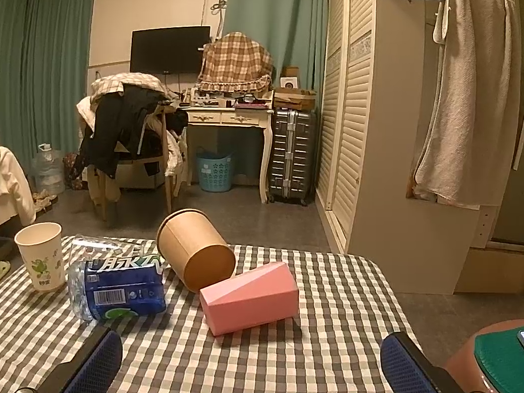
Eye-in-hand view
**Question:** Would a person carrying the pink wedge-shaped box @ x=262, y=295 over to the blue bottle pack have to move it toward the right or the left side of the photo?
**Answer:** Left.

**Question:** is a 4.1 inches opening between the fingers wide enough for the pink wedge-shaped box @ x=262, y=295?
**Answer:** Yes.

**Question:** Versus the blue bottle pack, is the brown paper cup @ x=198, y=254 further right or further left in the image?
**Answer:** Right.

